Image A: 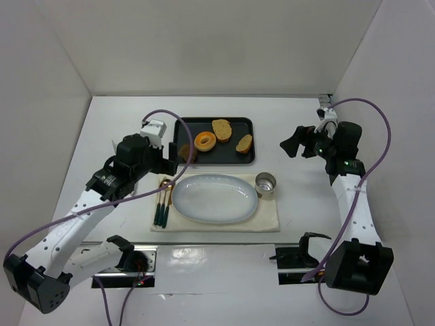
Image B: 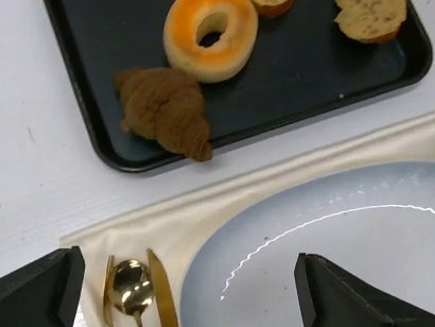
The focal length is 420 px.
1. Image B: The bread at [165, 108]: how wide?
6.7 centimeters.
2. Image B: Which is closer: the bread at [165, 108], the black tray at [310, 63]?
The bread.
